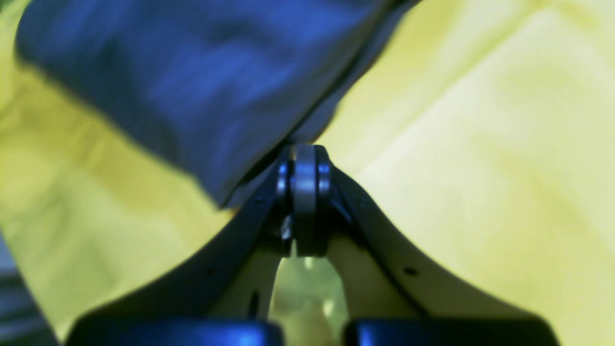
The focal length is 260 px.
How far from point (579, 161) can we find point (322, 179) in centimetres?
18.3

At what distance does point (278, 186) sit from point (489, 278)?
0.157 metres

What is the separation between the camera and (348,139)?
0.176 meters

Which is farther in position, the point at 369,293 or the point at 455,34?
the point at 455,34

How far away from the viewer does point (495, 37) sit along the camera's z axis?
6.74 inches

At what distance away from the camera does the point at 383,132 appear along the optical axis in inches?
6.89

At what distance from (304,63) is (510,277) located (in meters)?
0.184

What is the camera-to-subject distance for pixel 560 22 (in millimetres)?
168

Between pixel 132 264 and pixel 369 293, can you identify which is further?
pixel 132 264

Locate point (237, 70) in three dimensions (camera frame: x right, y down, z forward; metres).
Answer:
(-0.043, -0.062, 0.157)

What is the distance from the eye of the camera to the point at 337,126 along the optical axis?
0.582 ft

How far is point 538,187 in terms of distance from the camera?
16.6 cm

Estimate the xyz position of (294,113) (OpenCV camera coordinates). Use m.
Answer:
(-0.008, -0.038, 0.165)

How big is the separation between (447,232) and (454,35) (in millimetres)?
130

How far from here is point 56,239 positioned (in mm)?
188

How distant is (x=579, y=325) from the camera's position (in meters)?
0.160

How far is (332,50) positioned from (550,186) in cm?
16.2

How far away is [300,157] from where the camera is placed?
0.096 meters

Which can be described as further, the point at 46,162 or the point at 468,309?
the point at 46,162

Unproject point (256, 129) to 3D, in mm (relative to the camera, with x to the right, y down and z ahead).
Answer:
(-32, -27, 160)

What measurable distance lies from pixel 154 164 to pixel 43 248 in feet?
0.342
